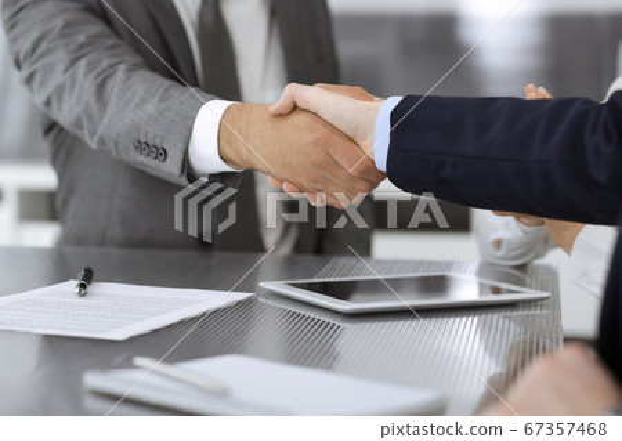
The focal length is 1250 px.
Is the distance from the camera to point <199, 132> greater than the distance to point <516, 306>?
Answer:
Yes
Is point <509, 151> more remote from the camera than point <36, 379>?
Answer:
Yes
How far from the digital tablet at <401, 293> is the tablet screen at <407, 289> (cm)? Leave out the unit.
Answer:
1.9
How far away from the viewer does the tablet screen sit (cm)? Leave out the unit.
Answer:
108.2
